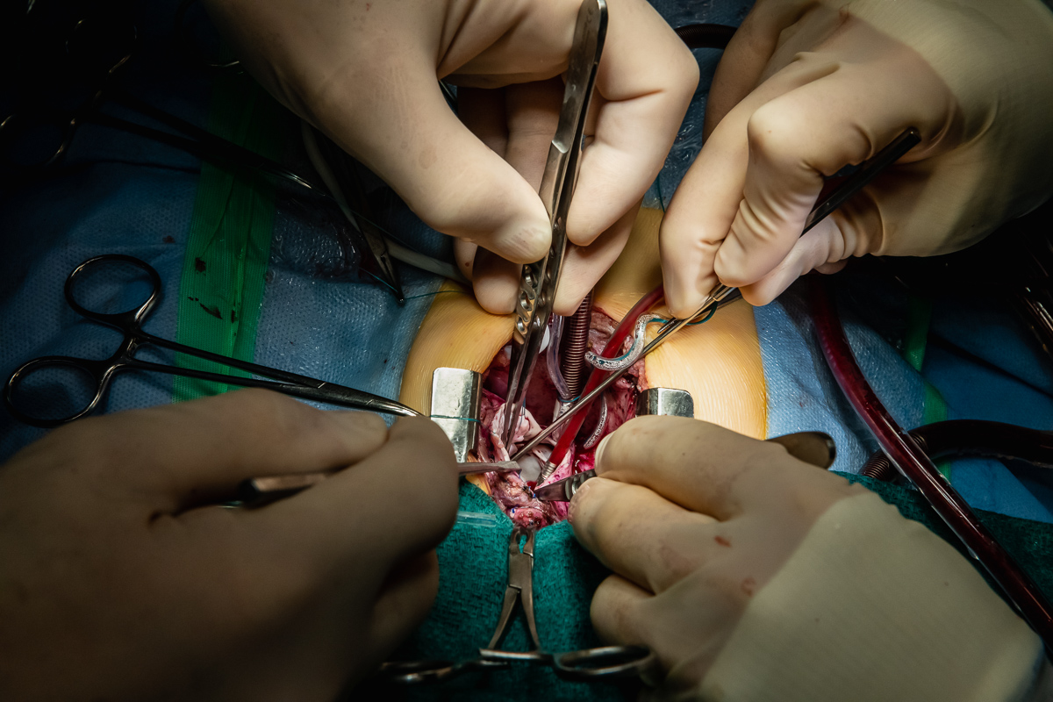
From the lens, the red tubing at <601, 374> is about 24.6 cm away.
